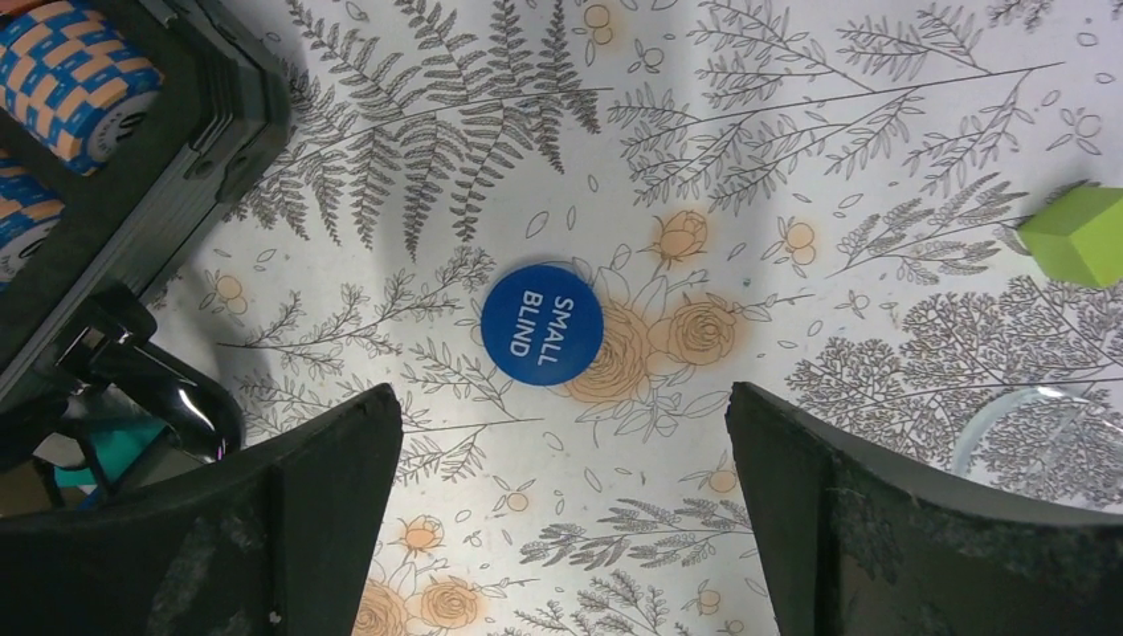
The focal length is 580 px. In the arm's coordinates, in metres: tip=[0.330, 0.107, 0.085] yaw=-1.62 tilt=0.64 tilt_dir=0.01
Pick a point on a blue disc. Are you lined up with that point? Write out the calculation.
Blue disc: pixel (543, 317)
Spot straight below the gripper: (575, 323)
Error right in the picture ≈ -0.012 m
Error up in the picture ≈ 0.002 m
Picture right, in the arm's axes = (cos(yaw), sin(yaw)) = (cos(-1.62), sin(-1.62)) = (-0.049, -0.999)
Picture up, in the arm's axes = (-sin(yaw), cos(yaw)) = (0.999, -0.049)
Move = error right · picture right + error up · picture up = -0.012 · (-0.049, -0.999) + 0.002 · (0.999, -0.049) = (0.003, 0.012) m
Target = tip + move = (0.330, 0.107) + (0.003, 0.012) = (0.333, 0.119) m
Length of the move = √(0.003² + 0.012²) = 0.012 m
Lined up (within 0.02 m)? 0.012 < 0.02, so yes
